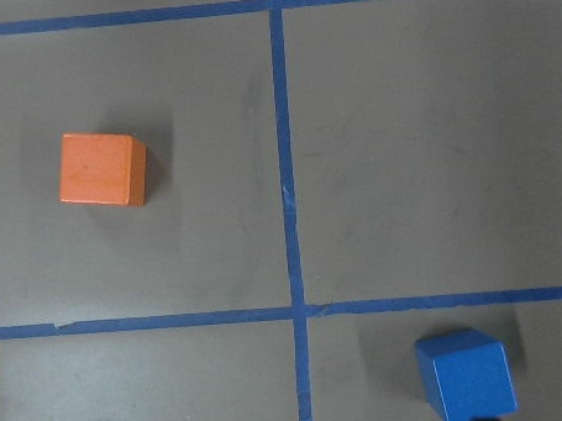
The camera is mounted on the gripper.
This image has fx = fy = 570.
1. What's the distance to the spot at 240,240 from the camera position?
Somewhere near 44.0 centimetres.
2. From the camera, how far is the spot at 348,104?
Somewhere near 44.3 centimetres.
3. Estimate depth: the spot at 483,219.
That's 44.3 centimetres.
